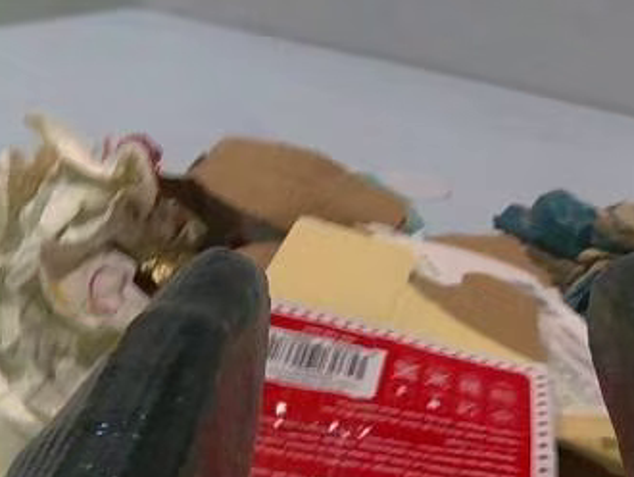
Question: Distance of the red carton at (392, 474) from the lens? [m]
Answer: 0.170

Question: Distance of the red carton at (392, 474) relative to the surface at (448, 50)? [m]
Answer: 0.760

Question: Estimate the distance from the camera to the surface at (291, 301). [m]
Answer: 0.218

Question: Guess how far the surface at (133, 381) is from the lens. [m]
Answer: 0.068

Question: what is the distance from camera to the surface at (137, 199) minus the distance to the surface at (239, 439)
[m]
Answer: 0.151

